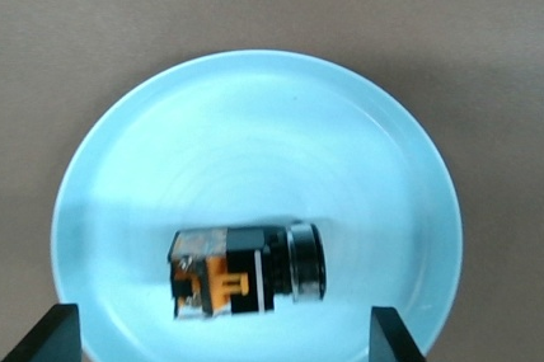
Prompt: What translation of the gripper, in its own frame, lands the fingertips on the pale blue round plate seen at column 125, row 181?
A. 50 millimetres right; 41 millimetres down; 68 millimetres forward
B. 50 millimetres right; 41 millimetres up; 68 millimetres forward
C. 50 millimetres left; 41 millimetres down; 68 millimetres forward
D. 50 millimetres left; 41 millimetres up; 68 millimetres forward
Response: D. 50 millimetres left; 41 millimetres up; 68 millimetres forward

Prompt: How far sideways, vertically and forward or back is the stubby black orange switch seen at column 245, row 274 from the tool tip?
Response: 6 millimetres right; 5 millimetres up; 44 millimetres forward

